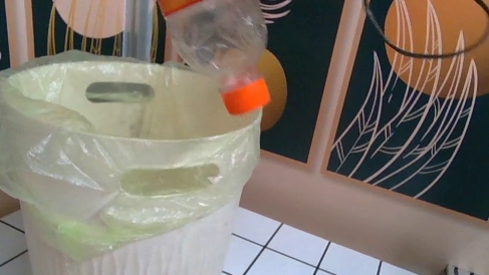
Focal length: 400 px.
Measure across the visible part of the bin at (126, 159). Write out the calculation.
True span ≈ 23.9 cm
Edges: (24, 221), (258, 150)
Span in pixels = √((258 - 24)² + (221 - 150)²) = 245 px
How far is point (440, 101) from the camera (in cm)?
68.4
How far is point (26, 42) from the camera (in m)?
0.619
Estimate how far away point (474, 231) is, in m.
0.733
